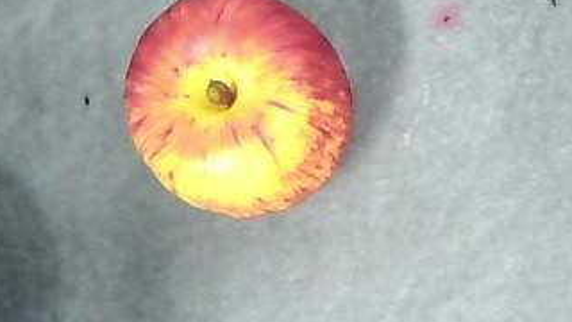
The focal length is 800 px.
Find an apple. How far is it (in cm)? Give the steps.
Pixel: (240, 97)
Edges: (166, 11), (309, 194)
Apparent size = √((309 - 166)² + (194 - 11)²) = 232 px
Actual size ≈ 7.5 cm
Depth = focal length · actual size / apparent size = 800 · 7.5 / 232 = 25.9 cm
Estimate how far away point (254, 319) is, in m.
0.317
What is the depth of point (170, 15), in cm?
26.1
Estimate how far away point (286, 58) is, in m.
0.252
